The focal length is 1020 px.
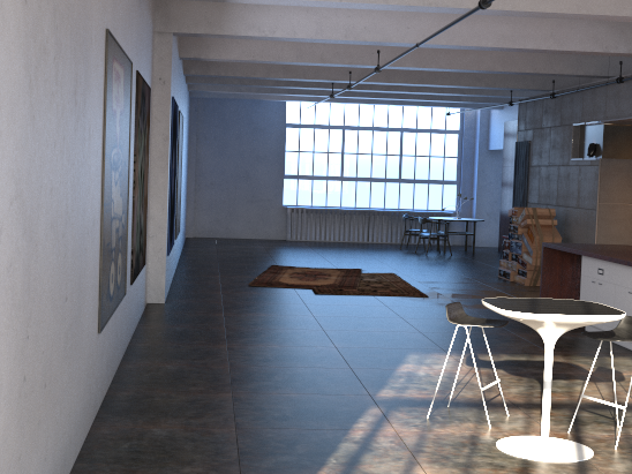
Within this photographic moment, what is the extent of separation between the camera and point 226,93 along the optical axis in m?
24.4

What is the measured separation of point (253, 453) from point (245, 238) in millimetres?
19989

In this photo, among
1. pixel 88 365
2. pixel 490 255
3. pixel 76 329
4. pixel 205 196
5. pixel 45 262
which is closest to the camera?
pixel 45 262

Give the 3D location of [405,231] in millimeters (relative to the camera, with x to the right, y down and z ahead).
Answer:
(2135, -140, 24532)

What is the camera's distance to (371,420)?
7.35m

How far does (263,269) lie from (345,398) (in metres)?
10.3

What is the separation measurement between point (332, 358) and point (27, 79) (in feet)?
20.1

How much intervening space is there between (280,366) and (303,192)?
56.9 feet

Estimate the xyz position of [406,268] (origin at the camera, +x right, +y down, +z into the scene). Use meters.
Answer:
(1.73, 0.59, 19.57)

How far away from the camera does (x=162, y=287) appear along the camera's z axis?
13162 mm

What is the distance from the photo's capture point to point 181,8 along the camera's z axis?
12851 millimetres

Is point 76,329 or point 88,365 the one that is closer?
point 76,329

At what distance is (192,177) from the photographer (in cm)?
2575

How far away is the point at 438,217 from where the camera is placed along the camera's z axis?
81.3ft

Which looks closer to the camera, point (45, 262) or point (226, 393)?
point (45, 262)

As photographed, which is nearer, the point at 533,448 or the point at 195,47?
the point at 533,448

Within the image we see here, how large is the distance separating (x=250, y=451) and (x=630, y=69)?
12152 mm

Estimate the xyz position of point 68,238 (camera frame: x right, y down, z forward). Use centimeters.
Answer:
(-132, 1, 542)

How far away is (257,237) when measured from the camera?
26269 mm

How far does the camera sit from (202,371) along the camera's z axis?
29.0 feet

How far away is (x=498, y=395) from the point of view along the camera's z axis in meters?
8.39

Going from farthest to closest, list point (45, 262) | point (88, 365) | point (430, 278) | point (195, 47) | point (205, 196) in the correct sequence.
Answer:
point (205, 196) → point (430, 278) → point (195, 47) → point (88, 365) → point (45, 262)

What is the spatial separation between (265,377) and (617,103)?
896 cm
